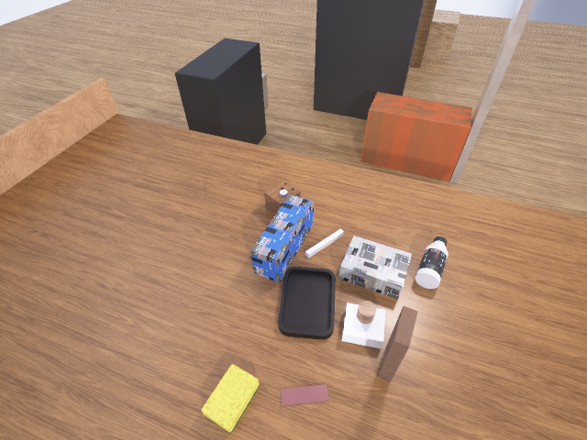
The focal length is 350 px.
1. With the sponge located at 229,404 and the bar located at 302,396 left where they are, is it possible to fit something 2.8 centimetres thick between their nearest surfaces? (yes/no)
Yes.
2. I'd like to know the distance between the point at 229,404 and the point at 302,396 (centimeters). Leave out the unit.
12.9
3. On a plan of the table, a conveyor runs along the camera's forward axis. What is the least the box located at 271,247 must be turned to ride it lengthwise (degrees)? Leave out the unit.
25
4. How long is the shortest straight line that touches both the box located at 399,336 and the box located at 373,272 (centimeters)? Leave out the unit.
11.3
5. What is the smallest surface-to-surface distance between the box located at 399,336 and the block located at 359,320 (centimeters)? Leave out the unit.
0.8
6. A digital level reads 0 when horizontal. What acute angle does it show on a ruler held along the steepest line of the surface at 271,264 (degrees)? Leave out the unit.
90
